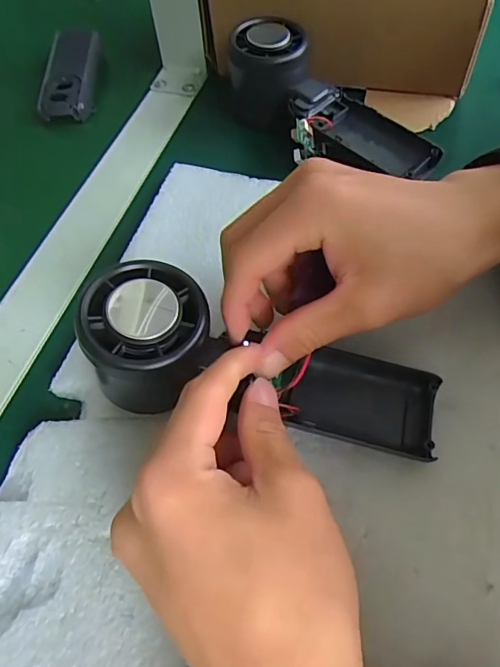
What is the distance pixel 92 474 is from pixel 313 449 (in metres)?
0.10

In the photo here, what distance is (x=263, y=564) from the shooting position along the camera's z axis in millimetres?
137

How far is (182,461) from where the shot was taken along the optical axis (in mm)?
151

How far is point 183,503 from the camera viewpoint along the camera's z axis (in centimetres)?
14.4

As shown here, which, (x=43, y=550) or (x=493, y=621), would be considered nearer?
(x=493, y=621)

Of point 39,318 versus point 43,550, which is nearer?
point 43,550

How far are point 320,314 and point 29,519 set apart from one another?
15.5 centimetres

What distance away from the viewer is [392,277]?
0.625 ft

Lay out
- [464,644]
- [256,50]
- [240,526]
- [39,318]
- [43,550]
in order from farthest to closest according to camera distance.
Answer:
[256,50]
[39,318]
[43,550]
[464,644]
[240,526]

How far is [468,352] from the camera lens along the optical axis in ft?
0.79

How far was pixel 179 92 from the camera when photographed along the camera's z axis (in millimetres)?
390

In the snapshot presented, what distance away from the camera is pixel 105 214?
12.69 inches

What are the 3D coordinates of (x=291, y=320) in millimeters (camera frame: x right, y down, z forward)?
(18, -6, 205)

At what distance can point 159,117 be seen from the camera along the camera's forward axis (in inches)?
14.93

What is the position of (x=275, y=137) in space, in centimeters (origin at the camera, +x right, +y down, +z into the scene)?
(1.9, -14.3, 35.0)

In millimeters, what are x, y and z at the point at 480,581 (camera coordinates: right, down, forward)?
(92, 99, 192)

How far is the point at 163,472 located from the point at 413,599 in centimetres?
11.7

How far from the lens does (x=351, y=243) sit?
18.4 centimetres

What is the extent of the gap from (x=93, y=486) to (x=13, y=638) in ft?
0.20

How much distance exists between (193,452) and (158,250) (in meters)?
0.16

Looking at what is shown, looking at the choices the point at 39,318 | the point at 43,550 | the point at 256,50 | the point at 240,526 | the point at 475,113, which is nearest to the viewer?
the point at 240,526
